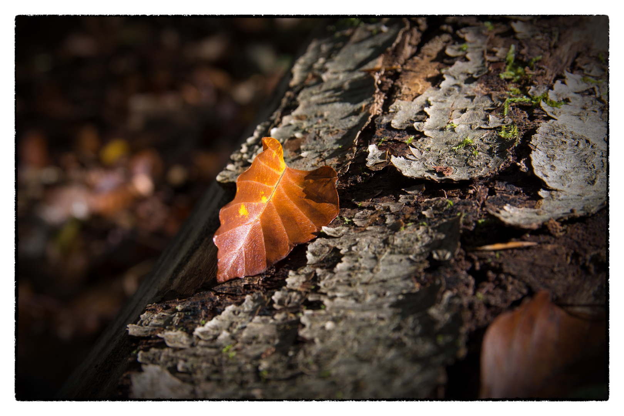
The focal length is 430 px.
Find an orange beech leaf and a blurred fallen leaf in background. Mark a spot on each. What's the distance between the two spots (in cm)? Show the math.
Orange beech leaf: at (272, 213), depth ~ 20.6 cm
Blurred fallen leaf in background: at (544, 353), depth ~ 16.7 cm
Gap across the image ~ 12.3 cm
Depth gap = 20.6 - 16.7 = 3.9 cm
Total distance = sqrt(gap across the image**2 + depth gap**2) = sqrt(12.3**2 + 3.9**2) = 12.9 cm
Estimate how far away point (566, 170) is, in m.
0.197
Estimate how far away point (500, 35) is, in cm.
26.7
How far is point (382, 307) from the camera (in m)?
0.168
